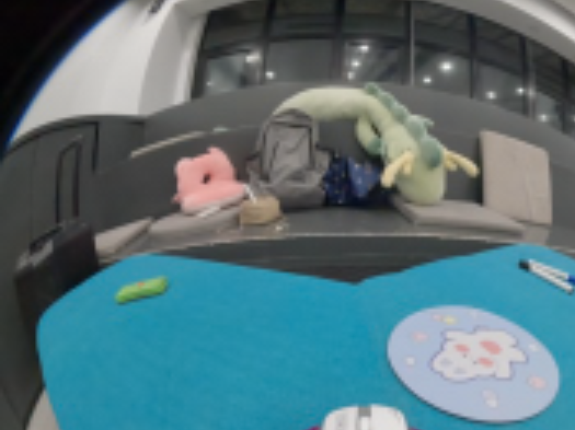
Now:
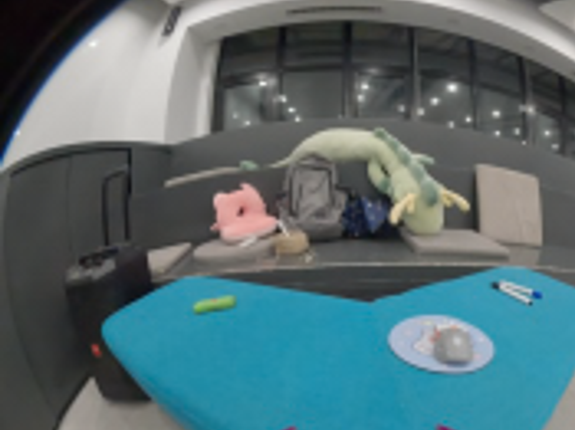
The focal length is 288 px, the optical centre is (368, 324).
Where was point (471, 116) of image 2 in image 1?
[469, 92]
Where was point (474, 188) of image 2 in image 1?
[479, 156]
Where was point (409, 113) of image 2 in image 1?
[403, 81]
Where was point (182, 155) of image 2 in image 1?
[154, 126]
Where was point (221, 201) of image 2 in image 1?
[184, 168]
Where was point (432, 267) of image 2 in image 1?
[435, 240]
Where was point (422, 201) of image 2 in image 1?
[421, 163]
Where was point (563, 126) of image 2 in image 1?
[564, 110]
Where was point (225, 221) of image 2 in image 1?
[186, 190]
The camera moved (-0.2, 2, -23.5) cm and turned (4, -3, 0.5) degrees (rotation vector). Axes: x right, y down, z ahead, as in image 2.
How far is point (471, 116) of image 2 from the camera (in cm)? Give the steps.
In image 1: (469, 92)
Lens distortion: too large to triangulate
Depth: about 241.8 cm
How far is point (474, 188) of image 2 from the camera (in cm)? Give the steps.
In image 1: (479, 156)
Lens distortion: too large to triangulate
Depth: about 147.1 cm
